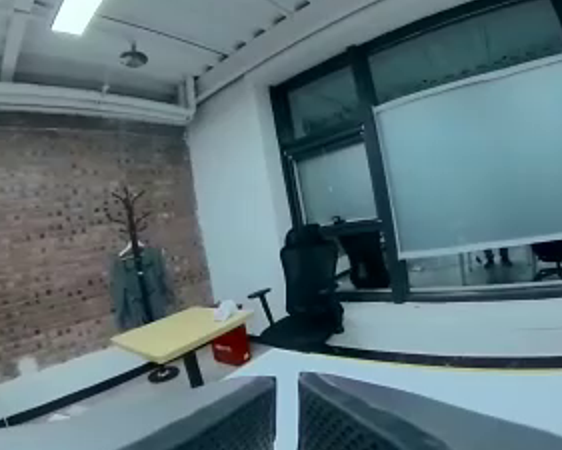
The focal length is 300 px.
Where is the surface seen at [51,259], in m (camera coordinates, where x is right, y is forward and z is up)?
(-1.998, 2.270, -0.292)

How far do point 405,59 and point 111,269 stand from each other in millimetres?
3298

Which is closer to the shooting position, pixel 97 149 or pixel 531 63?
pixel 531 63

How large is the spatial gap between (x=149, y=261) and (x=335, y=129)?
2129 millimetres

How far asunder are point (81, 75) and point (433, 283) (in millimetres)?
3793

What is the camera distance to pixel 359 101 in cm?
247.1

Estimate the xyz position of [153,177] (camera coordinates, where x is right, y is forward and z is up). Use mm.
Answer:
(-1395, 3150, 524)

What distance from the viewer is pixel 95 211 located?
262.3 cm

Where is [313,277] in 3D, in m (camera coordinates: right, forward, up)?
(0.252, 2.367, -0.413)

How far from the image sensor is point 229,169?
3.135 m

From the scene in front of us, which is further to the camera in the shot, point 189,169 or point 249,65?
point 189,169

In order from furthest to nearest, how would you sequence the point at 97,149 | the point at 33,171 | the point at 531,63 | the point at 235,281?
the point at 235,281
the point at 97,149
the point at 33,171
the point at 531,63

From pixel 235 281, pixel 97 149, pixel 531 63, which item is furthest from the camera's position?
pixel 235 281

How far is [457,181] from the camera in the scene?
2.152 metres

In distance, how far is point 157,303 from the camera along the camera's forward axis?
2742 millimetres

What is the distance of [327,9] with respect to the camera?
2137 millimetres

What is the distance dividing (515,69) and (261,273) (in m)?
2.829

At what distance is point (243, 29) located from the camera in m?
2.439

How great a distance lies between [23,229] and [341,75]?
315.1cm

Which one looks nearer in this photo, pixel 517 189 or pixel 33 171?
pixel 517 189

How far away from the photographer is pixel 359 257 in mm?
2709

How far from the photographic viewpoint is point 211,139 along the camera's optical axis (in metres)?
3.263

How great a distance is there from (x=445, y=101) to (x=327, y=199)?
135.0 cm
